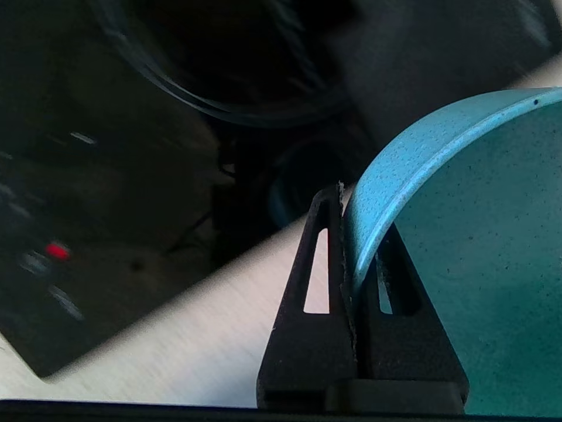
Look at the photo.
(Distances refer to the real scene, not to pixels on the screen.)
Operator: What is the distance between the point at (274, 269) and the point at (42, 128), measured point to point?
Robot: Around 17.7 centimeters
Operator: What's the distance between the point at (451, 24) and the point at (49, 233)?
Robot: Around 31.2 centimeters
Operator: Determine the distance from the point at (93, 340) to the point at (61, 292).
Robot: Around 4.2 centimeters
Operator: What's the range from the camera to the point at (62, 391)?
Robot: Around 28.8 centimeters
